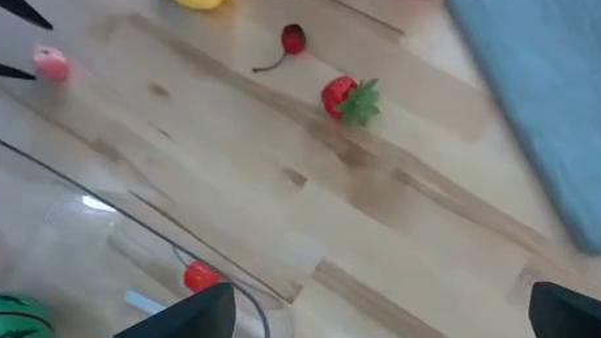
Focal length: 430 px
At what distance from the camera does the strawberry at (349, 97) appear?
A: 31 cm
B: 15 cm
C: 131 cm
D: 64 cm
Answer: A: 31 cm
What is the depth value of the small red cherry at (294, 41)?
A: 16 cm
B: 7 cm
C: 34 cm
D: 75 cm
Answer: C: 34 cm
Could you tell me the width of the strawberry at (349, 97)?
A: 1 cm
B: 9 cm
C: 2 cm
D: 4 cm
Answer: D: 4 cm
